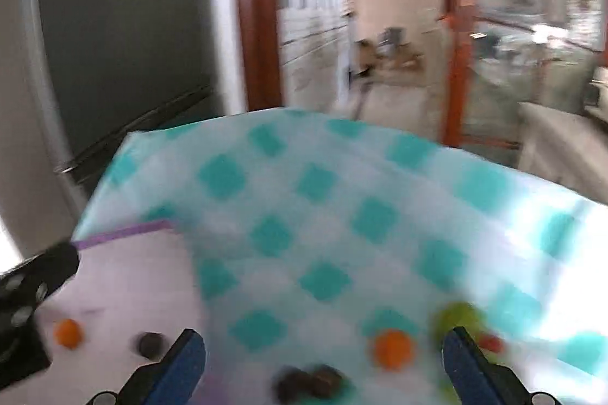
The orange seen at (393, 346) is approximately 5 centimeters in width.
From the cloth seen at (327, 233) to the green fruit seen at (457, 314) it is 25 centimeters.
